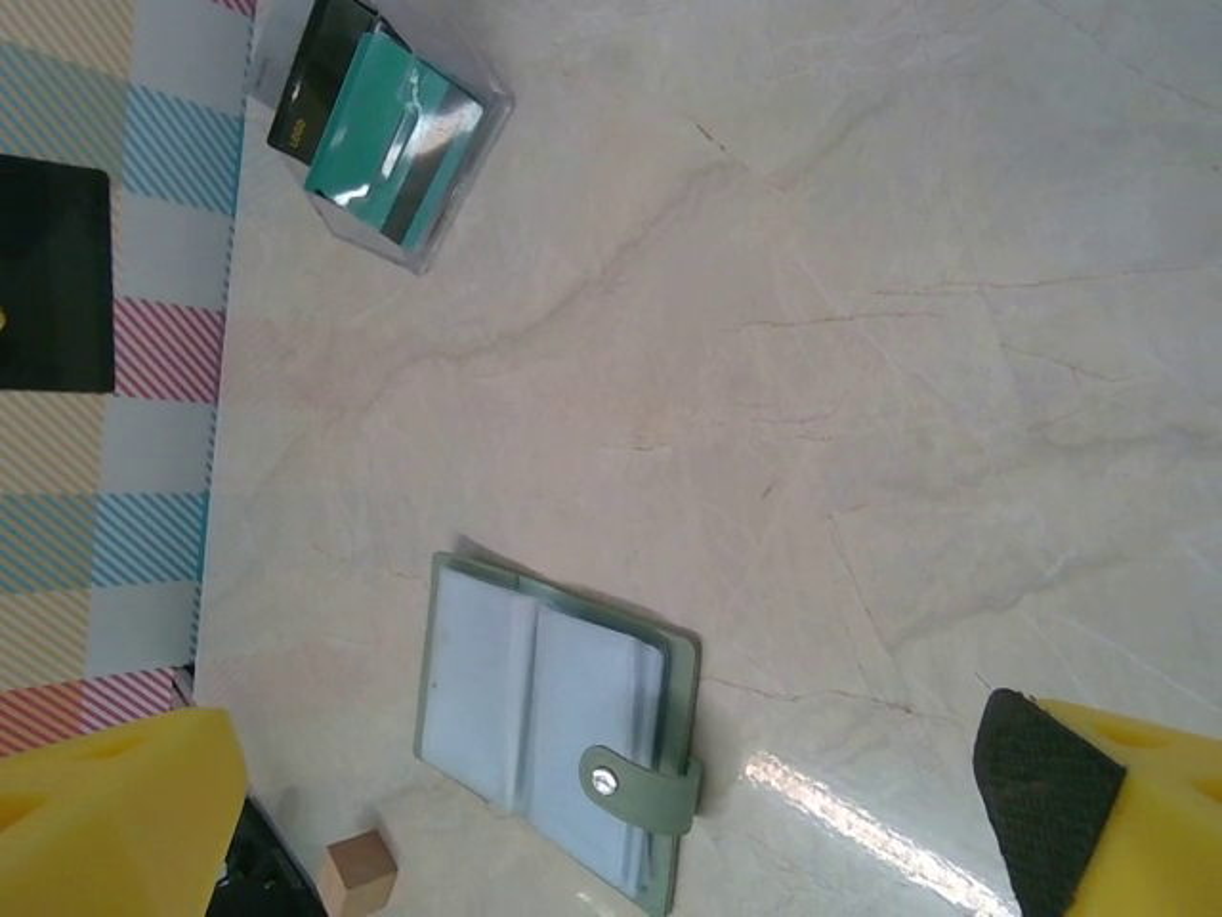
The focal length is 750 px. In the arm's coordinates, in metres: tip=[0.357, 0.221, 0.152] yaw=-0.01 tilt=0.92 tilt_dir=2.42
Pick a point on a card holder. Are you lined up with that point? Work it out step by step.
Card holder: at (556, 717)
Going straight down, the gripper lands at: (998, 628)
Offset right in the picture ≈ -0.165 m
Offset up in the picture ≈ -0.048 m
Picture right, in the arm's axes = (cos(yaw), sin(yaw)) = (cos(-0.01), sin(-0.01)) = (1.000, -0.010)
Picture up, in the arm's axes = (-sin(yaw), cos(yaw)) = (0.010, 1.000)
Move = offset right × picture right + offset up × picture up = -0.165 × (1.000, -0.010) + (-0.048) × (0.010, 1.000) = (-0.165, -0.046) m
Target = tip + move = (0.357, 0.221) + (-0.165, -0.046) = (0.192, 0.175) m
Distance to move = √((-0.165)² + (-0.046)²) = 0.171 m
Lined up (within 0.02 m)? 0.171 ≥ 0.02, so no
